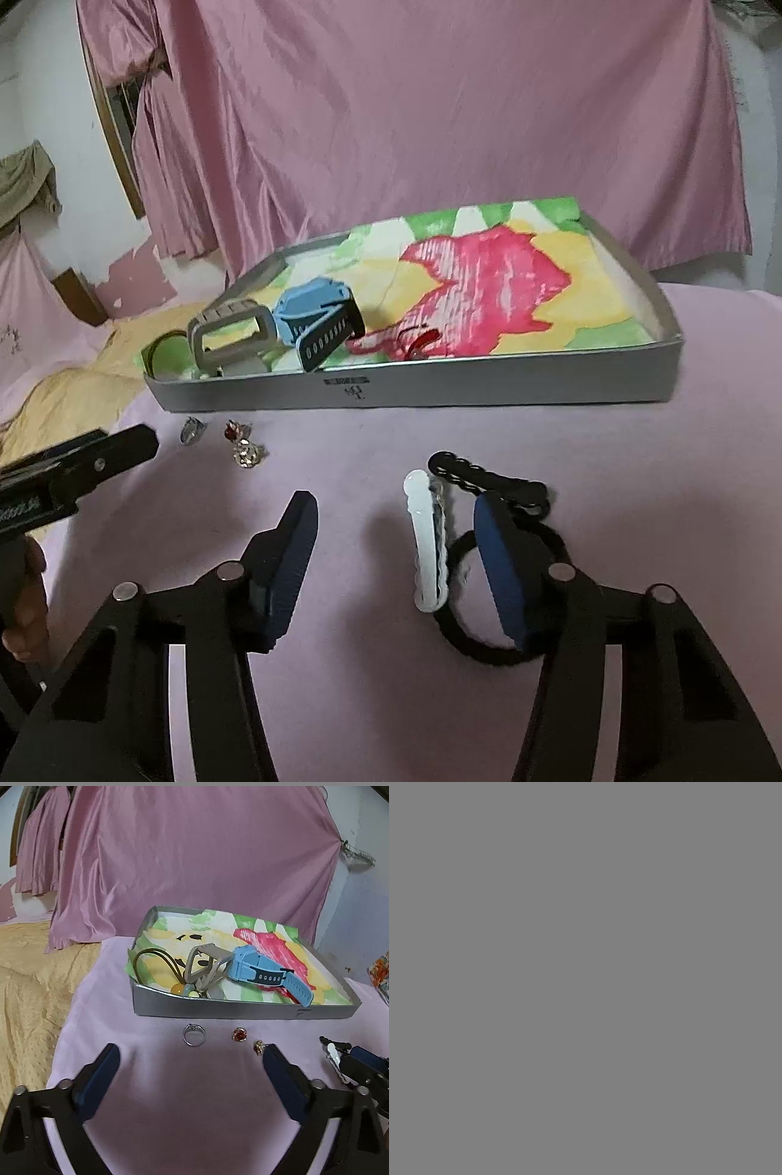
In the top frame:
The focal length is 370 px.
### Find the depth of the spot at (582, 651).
4.7 cm

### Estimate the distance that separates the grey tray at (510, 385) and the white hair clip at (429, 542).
7.9 cm

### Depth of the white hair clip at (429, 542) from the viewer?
12.6 cm

